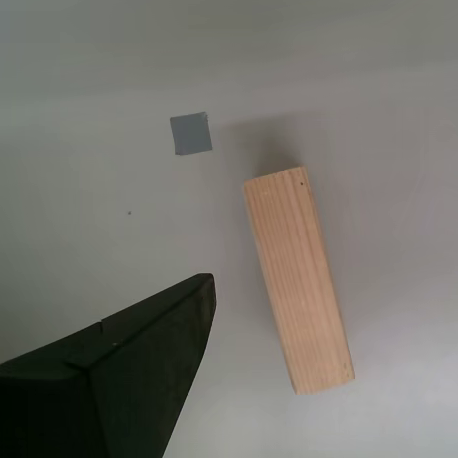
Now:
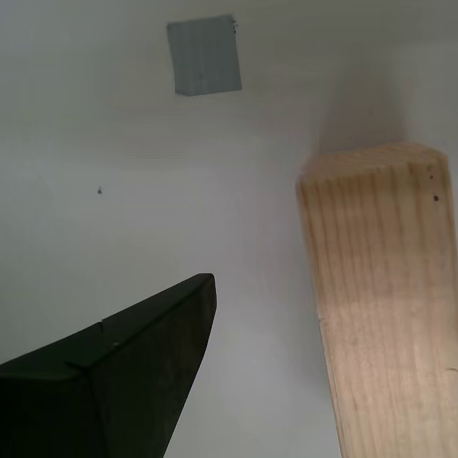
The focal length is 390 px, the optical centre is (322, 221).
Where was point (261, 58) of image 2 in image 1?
[223, 133]
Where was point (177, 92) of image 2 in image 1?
[176, 154]
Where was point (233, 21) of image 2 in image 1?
[206, 115]
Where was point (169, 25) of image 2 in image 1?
[171, 118]
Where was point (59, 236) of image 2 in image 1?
[101, 243]
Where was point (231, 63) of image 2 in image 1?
[206, 137]
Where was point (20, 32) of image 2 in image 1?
[86, 126]
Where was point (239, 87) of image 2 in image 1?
[211, 148]
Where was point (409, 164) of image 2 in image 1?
[291, 175]
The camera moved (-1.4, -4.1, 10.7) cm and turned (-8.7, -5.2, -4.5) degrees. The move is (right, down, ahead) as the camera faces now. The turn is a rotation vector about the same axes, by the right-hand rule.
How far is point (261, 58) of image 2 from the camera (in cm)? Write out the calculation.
In image 1: (223, 133)
Lens distortion: small
Corrected for the turn = (223, 133) rotated by (8.7, 5.2, 4.5) degrees = (266, 64)
Shift in y = 64 − 58 = 6 px, too small to triangulate
Depth by eye ≈ 13.5 cm
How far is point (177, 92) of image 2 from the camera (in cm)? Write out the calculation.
In image 1: (176, 154)
Lens distortion: small
Corrected for the turn = (176, 154) rotated by (8.7, 5.2, 4.5) degrees = (218, 84)
Shift in x = 218 − 177 = 41 px
Pixels from centre = 218 − 322 = -104 px
Depth = (focal length × move right − pixels from centre × move ahead) ÷ shift = (390 × (-1.4) − (-104) × 10.7) ÷ 41 = (-546 − (-1112.8)) ÷ 41 = 566.8 ÷ 41 = 13.8 cm
